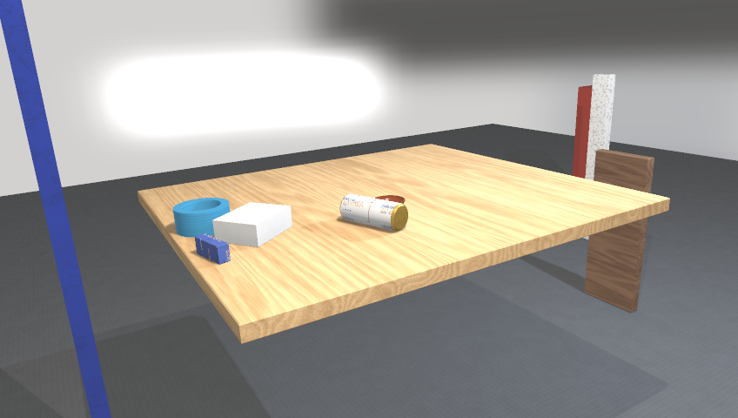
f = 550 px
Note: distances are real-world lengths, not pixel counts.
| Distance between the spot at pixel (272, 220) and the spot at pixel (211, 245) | 13.9cm |
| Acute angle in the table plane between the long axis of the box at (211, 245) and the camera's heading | 44 degrees |
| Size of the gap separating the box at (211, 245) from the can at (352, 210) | 25.0cm |
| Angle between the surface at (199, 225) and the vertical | 0 degrees |
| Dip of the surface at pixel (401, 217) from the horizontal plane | 90 degrees |
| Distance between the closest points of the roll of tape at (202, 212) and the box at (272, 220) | 2.0cm |
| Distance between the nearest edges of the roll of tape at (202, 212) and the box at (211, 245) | 8.0cm |
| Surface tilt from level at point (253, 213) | 0 degrees |
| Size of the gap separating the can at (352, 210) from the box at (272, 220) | 9.6cm |
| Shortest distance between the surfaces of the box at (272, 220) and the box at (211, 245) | 4.0cm |
